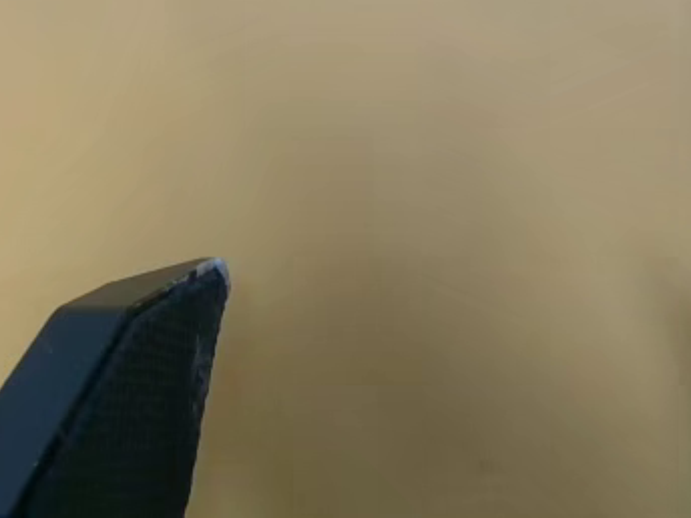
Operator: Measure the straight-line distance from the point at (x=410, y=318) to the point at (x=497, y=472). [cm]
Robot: 2.5cm
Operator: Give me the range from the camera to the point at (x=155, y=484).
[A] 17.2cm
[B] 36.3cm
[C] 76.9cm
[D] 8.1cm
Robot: D
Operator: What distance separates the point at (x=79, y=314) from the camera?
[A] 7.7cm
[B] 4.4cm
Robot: A
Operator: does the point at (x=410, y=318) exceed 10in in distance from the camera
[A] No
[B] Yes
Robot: A
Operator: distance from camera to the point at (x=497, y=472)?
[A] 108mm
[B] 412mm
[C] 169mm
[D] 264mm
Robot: A
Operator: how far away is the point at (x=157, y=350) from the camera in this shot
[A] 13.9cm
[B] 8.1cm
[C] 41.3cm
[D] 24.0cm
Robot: B
